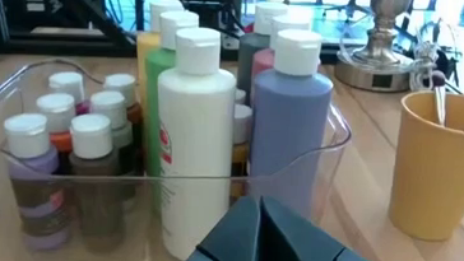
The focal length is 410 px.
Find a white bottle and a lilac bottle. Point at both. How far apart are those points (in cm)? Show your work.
White bottle: pixel (196, 85), depth ≈ 23.8 cm
Lilac bottle: pixel (293, 91), depth ≈ 24.5 cm
Difference across the image ≈ 5.7 cm
Depth difference = 24.5 - 23.8 = 0.7 cm
Distance = √(difference across the image² + depth difference²) = √(5.7² + 0.7²) = 5.7 cm
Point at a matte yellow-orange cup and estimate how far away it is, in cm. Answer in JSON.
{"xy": [446, 157], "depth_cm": 29.3}
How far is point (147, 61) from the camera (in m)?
0.292
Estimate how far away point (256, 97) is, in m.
0.257
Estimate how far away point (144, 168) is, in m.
0.353
